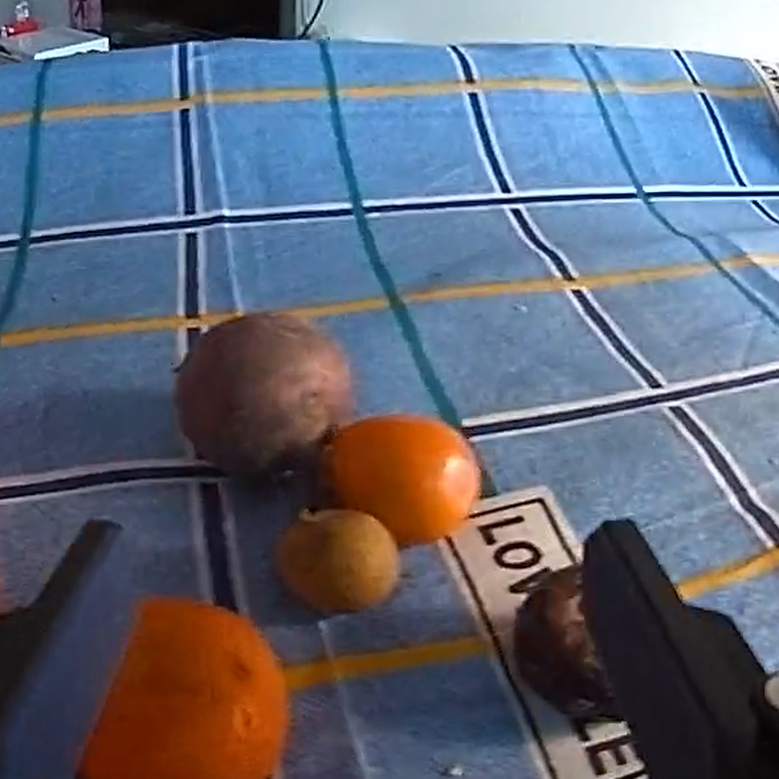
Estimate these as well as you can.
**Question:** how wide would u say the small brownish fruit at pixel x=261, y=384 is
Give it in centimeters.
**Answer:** Around 4.8 centimeters, I'd say.

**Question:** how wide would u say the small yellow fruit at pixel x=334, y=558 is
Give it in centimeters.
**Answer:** Around 2.8 centimeters, I'd say.

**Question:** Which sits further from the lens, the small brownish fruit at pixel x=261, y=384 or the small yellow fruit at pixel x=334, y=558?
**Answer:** The small brownish fruit is more distant.

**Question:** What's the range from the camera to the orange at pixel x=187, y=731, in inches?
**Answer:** That's 5.1 inches.

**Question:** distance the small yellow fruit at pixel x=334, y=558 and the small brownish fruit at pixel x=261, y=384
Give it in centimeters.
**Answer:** ~5.2 centimeters

